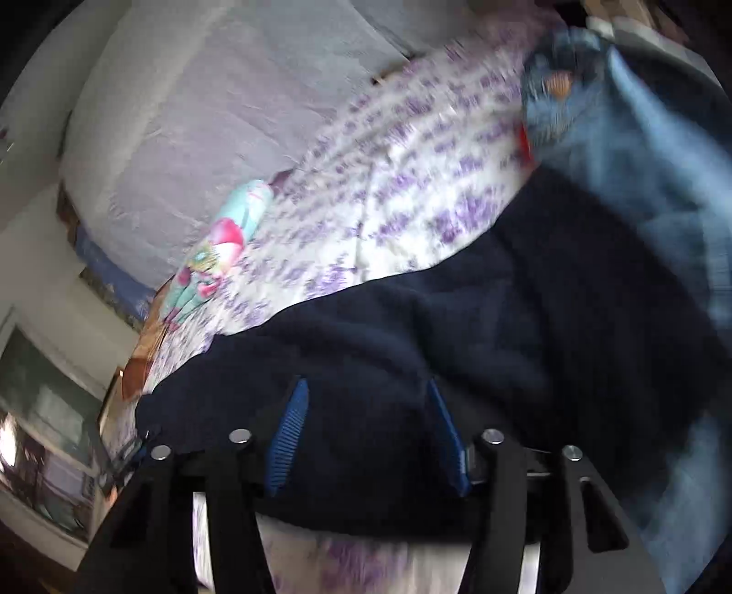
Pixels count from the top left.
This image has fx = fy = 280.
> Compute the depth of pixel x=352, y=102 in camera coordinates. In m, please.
0.592
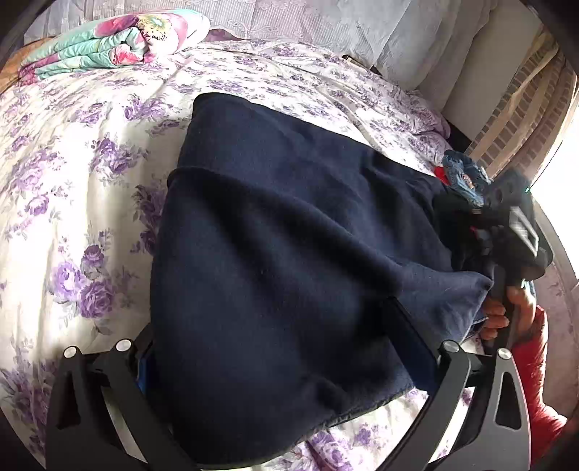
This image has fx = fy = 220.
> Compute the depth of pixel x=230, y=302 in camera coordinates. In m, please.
0.080
